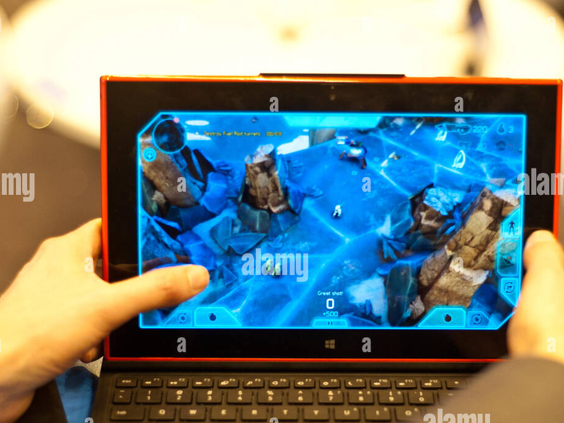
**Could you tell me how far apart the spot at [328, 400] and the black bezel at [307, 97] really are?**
Around 17.5cm

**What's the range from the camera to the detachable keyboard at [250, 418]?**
Around 38.6cm

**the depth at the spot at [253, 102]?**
Around 40.8cm

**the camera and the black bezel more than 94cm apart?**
No

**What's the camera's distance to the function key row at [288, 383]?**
Around 40.8cm

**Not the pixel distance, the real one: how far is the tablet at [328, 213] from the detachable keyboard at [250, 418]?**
Around 13.0cm

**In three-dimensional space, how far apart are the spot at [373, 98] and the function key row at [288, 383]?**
Around 17.3cm

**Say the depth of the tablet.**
Around 42.1cm

